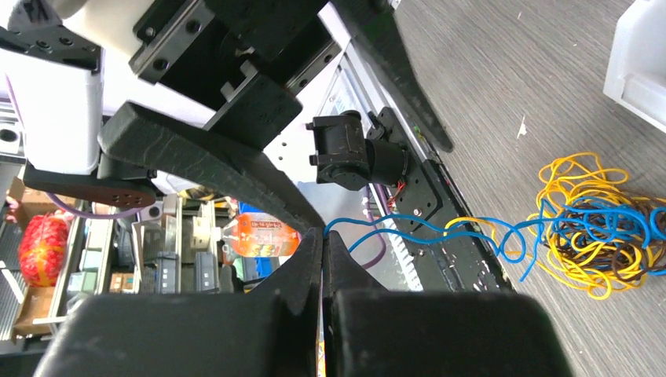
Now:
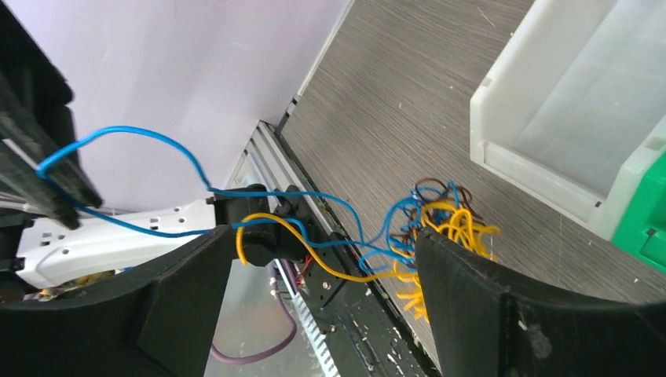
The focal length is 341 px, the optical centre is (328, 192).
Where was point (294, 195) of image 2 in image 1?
[389, 119]
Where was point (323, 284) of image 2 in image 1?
[414, 211]
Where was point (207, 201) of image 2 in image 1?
[307, 126]
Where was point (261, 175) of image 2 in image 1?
[355, 94]
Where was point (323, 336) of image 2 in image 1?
[411, 257]
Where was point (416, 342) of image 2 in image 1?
[505, 277]
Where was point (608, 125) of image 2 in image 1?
out of view
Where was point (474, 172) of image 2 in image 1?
[606, 105]
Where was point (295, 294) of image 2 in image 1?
[386, 215]
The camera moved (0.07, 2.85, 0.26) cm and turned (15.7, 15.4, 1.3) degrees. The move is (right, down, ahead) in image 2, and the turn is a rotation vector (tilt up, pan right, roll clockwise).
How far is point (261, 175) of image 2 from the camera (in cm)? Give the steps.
Same point in image 1: (355, 94)
Lens distortion: small
Corrected for the turn = (355, 94) rotated by (-15.7, -15.4, -1.3) degrees = (262, 190)
Parallax in y = 190 - 175 = 15 px
Pixels from centre = 190 - 192 = -2 px
Depth = (focal length × move down - pixels from centre × move ahead) / parallax = (341 × 2.85 - (-2) × 0.26) / 15 = (971.85 - (-0.52)) / 15 = 972.37 / 15 = 64.8 cm
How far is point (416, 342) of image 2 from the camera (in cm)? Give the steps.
Same point in image 1: (505, 277)
Lens distortion: small
Corrected for the turn = (505, 277) rotated by (-15.7, -15.4, -1.3) degrees = (415, 369)
Parallax in y = 369 - 342 = 27 px
Pixels from centre = 369 - 192 = 177 px
Depth = (focal length × move down - pixels from centre × move ahead) / parallax = (341 × 2.85 - 177 × 0.26) / 27 = (971.85 - 46.02) / 27 = 925.83 / 27 = 34.3 cm
